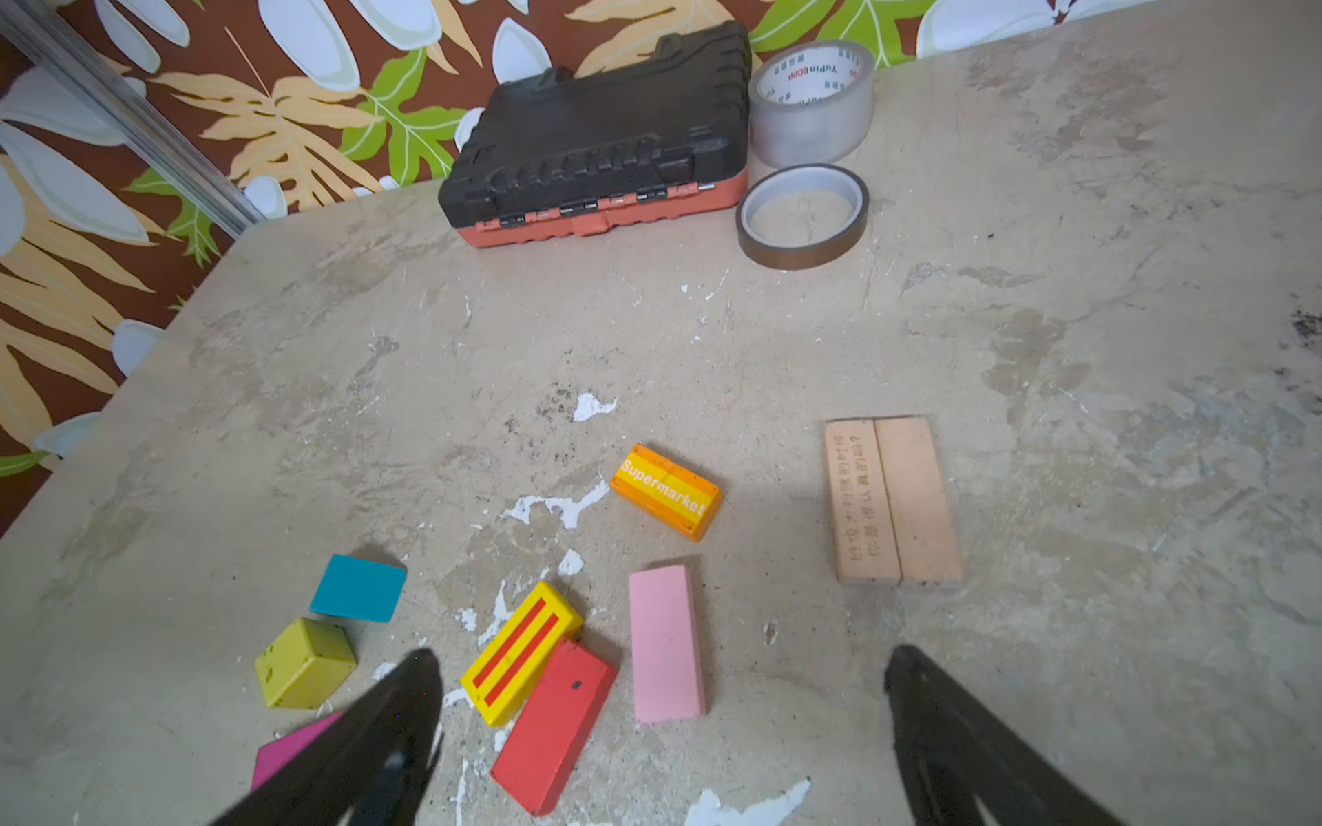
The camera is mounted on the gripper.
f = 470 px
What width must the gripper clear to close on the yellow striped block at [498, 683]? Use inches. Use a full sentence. Width-wise, the yellow striped block at [498, 683] comes in at 1.1in.
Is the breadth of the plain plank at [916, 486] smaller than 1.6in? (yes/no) yes
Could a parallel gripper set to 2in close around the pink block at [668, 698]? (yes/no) yes
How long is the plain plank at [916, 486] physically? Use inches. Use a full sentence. The real-world length of the plain plank at [916, 486] comes to approximately 2.9in.
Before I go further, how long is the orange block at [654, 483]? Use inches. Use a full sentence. The maximum extent of the orange block at [654, 483] is roughly 2.3in.
